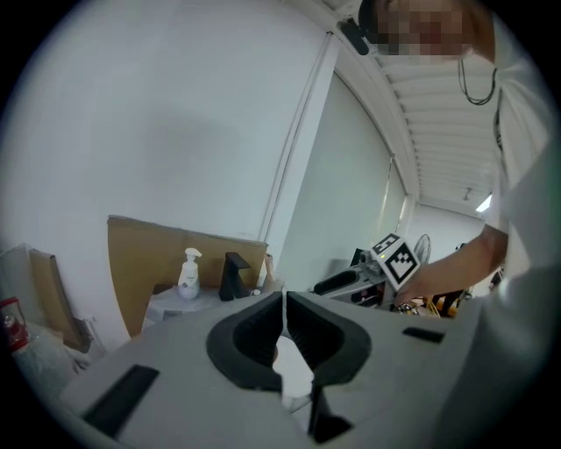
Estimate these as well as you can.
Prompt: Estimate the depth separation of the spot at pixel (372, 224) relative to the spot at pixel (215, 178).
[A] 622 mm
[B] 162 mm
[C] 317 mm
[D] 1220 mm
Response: [D]

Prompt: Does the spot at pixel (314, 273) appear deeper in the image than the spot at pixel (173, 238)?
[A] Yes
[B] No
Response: [A]

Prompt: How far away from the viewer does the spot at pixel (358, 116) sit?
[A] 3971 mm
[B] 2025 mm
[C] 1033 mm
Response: [C]

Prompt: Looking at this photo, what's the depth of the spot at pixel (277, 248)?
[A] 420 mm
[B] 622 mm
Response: [B]

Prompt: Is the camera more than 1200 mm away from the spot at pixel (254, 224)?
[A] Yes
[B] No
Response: [B]

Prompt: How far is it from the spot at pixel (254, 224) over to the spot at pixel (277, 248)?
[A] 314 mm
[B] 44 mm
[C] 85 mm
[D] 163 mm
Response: [D]

